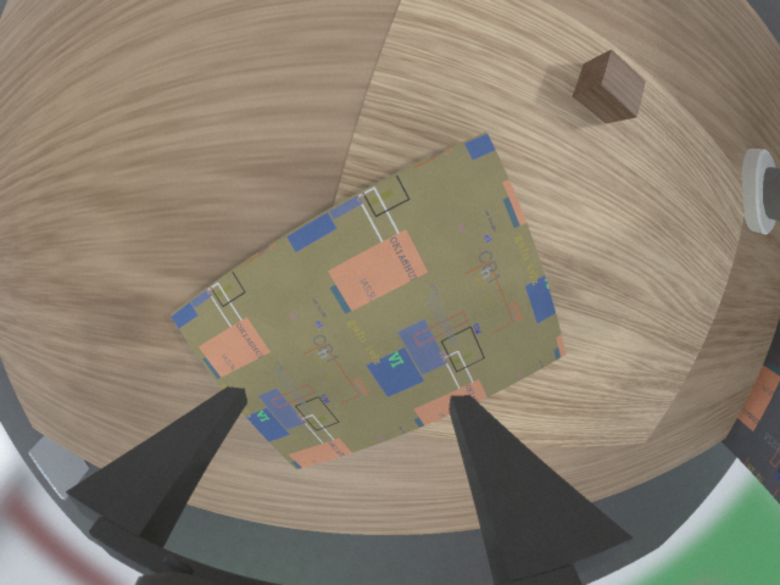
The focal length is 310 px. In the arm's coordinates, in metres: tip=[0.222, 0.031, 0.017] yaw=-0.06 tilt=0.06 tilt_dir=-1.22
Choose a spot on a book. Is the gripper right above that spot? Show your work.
Book: pixel (382, 310)
Spot straight below the gripper: (354, 335)
Offset right in the picture ~ 0.013 m
Offset up in the picture ~ 0.013 m
Picture right, in the arm's axes = (cos(yaw), sin(yaw)) = (cos(-0.06), sin(-0.06)) = (0.998, -0.060)
Picture up, in the arm's axes = (-sin(yaw), cos(yaw)) = (0.060, 0.998)
Move = offset right * picture right + offset up * picture up = 0.013 * (0.998, -0.060) + 0.013 * (0.060, 0.998) = (0.014, 0.012) m
Goal = tip + move = (0.222, 0.031) + (0.014, 0.012) = (0.236, 0.043) m
Distance to move = sqrt(0.014**2 + 0.012**2) = 0.018 m
Lined up (within 0.02 m)? 0.018 < 0.02, so yes
